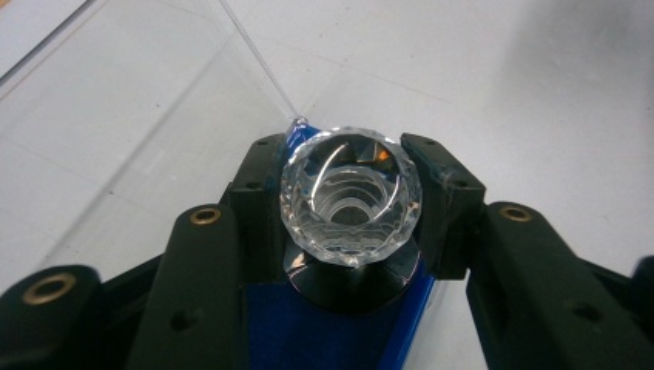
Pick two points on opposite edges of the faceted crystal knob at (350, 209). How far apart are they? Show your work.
True span ≈ 4.0 cm
Edges: (350, 128), (350, 265)
Apparent span = 265 - 128 = 137 px
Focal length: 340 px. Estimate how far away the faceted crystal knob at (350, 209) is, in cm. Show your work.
Depth = focal length · true span / apparent span = 340 · 4.0 / 137 = 9.9 cm
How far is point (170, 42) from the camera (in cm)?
20.2
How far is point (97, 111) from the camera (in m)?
0.183
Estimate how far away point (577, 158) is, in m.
0.164
